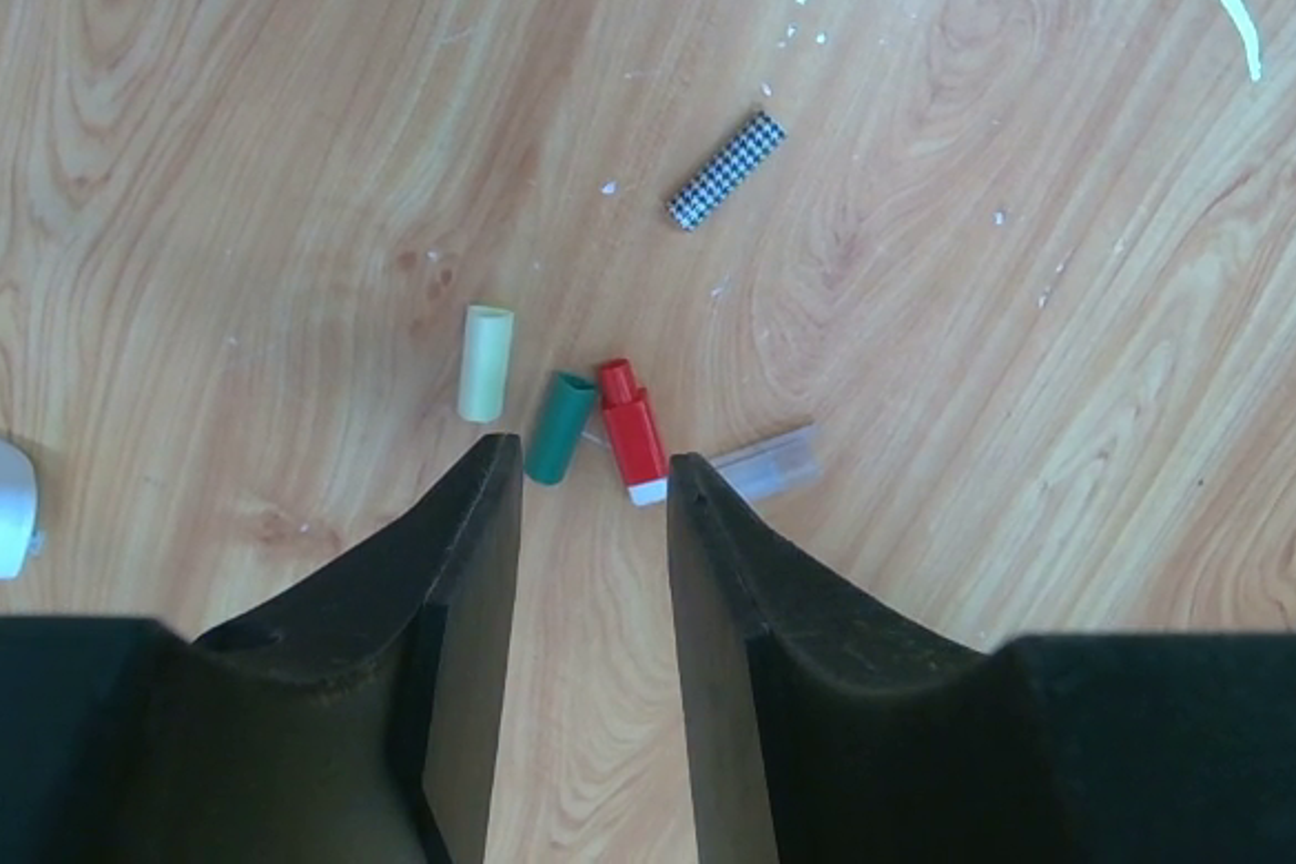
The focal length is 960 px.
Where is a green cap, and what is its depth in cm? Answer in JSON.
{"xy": [572, 393], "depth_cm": 25.9}
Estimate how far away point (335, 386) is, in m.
0.272
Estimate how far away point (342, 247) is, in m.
0.262
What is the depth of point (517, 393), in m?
0.270
